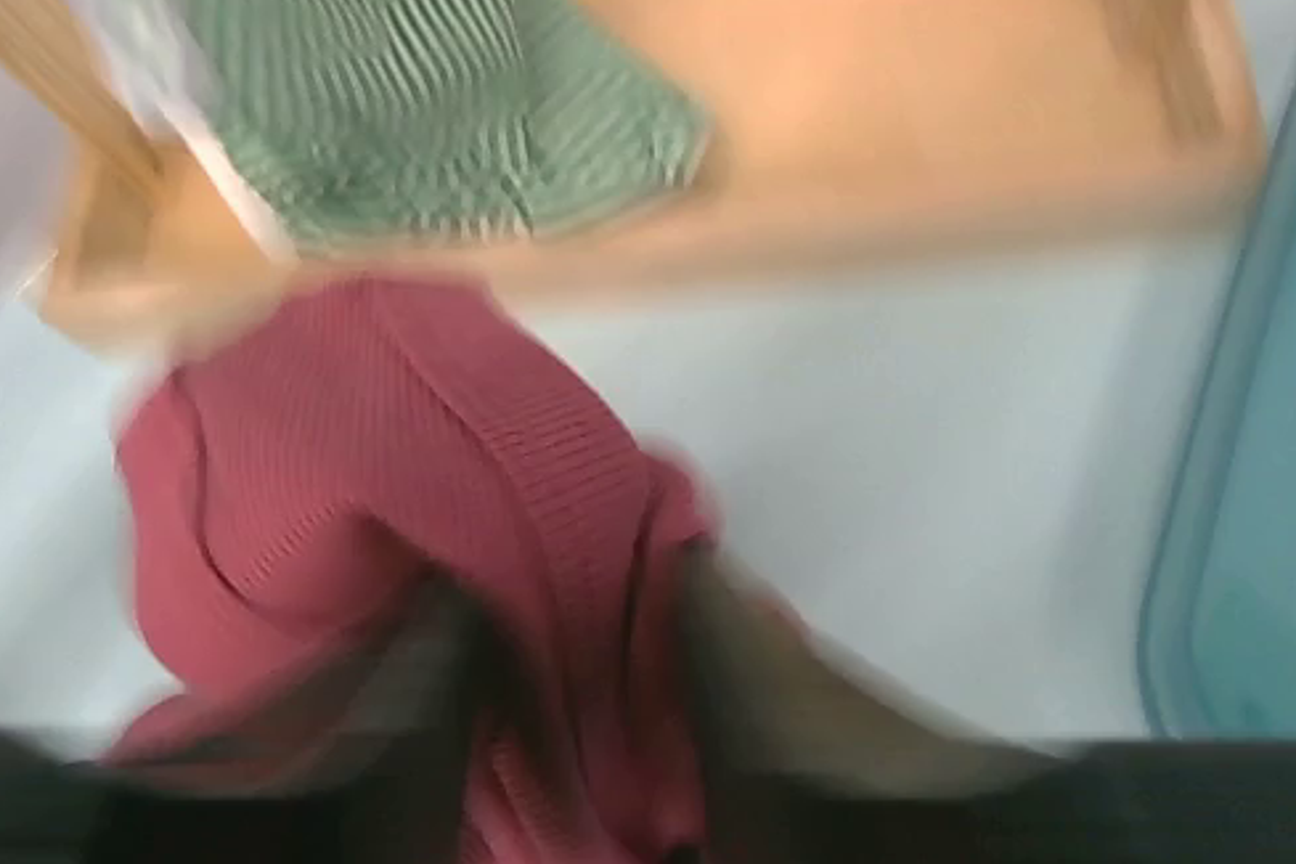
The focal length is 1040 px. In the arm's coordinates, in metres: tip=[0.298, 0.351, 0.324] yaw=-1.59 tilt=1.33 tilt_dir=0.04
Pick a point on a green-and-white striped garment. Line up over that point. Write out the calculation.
Green-and-white striped garment: at (409, 86)
Where the gripper would land: (581, 553)
Error right in the picture ≈ -0.102 m
Error up in the picture ≈ 0.238 m
Picture right, in the arm's axes = (cos(yaw), sin(yaw)) = (cos(-1.59), sin(-1.59)) = (-0.019, -1.000)
Picture up, in the arm's axes = (-sin(yaw), cos(yaw)) = (1.000, -0.019)
Move = error right × picture right + error up × picture up = -0.102 × (-0.019, -1.000) + 0.238 × (1.000, -0.019) = (0.240, 0.097) m
Target = tip + move = (0.298, 0.351) + (0.240, 0.097) = (0.538, 0.448) m
Length of the move = √(0.240² + 0.097²) = 0.259 m
Lined up before the move (within 0.02 m)? 0.259 ≥ 0.02, so no
